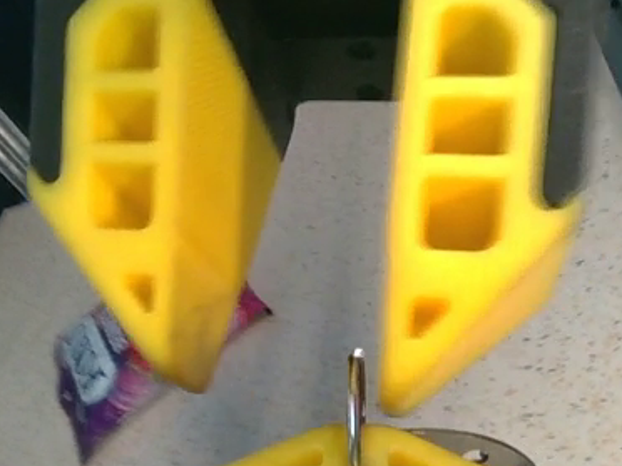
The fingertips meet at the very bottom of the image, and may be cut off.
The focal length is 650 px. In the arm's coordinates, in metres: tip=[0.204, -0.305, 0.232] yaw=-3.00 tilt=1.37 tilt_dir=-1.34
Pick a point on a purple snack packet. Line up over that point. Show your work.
Purple snack packet: at (107, 381)
Where the gripper would land: below the picture
Error right in the picture ≈ -0.270 m
Error up in the picture ≈ 0.222 m
Picture right, in the arm's axes = (cos(yaw), sin(yaw)) = (cos(-3.00), sin(-3.00)) = (-0.990, -0.141)
Picture up, in the arm's axes = (-sin(yaw), cos(yaw)) = (0.141, -0.990)
Move = error right × picture right + error up × picture up = -0.270 × (-0.990, -0.141) + 0.222 × (0.141, -0.990) = (0.299, -0.182) m
Target = tip + move = (0.204, -0.305) + (0.299, -0.182) = (0.503, -0.487) m
Distance to move = √(0.299² + (-0.182)²) = 0.350 m
Lined up before the move (within 0.02 m)? 0.350 ≥ 0.02, so no
